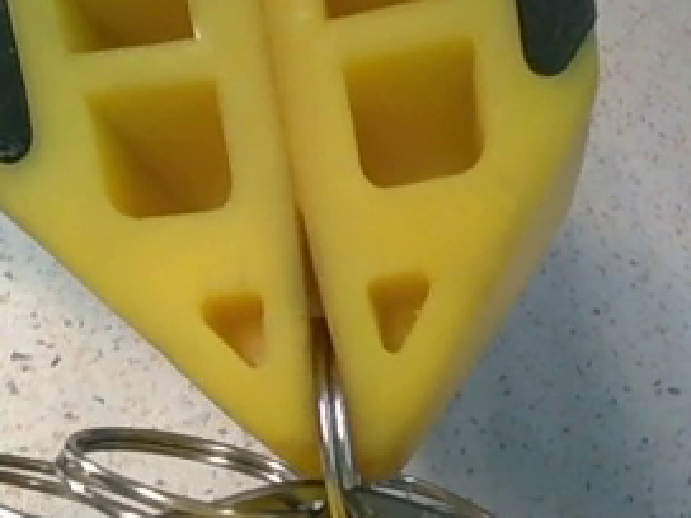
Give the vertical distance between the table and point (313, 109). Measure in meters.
0.211 m
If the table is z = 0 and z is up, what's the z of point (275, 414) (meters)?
0.191 m
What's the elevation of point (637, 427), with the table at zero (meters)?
0.000 m
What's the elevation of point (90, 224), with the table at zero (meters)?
0.199 m
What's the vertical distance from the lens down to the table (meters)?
0.258 m
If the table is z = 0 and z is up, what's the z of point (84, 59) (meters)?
0.208 m
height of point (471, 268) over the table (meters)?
0.205 m
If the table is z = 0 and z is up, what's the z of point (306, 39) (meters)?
0.215 m
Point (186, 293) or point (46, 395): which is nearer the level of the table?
point (46, 395)
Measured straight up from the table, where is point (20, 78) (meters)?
0.205 m
